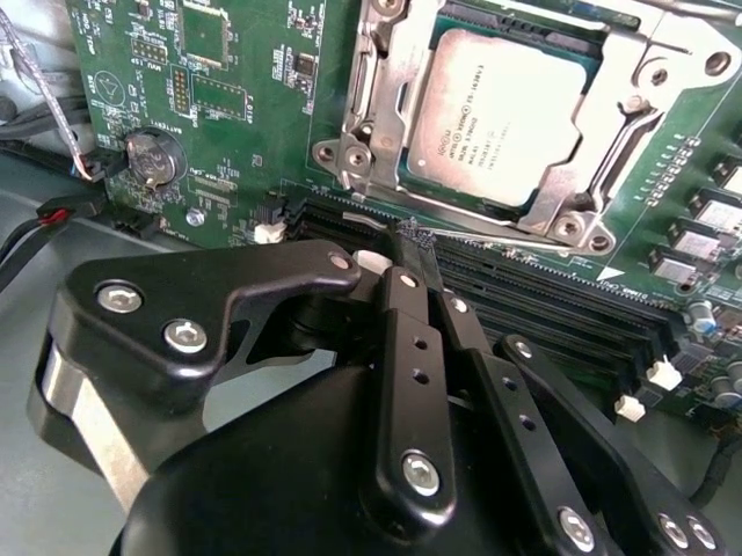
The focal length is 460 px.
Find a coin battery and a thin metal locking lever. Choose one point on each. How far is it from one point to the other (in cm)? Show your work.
Coin battery: pixel (152, 158), depth ≈ 17.1 cm
Thin metal locking lever: pixel (522, 242), depth ≈ 15.1 cm
Offset across the image ≈ 13.6 cm
Depth offset = 17.1 − 15.1 = 2.0 cm
Straight-line distance = √(offset across the image² + depth offset²) = √(13.6² + 2.0²) = 13.7 cm
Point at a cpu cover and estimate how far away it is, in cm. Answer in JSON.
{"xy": [609, 144], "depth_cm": 12.3}
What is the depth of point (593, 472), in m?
0.093
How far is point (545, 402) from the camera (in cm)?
10.6
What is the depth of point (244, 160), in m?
0.167
